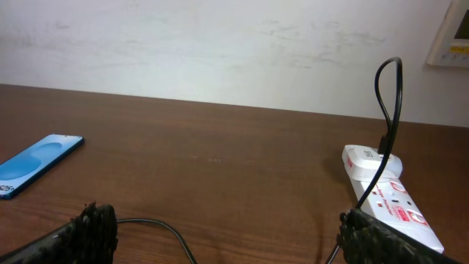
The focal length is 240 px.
- What forward distance along the tool axis separates the fingertips from the phone, in millimetres? Number only.
= 243
- How far left/right must the TCP travel to sit in line with the phone, in millimetres?
= left by 326
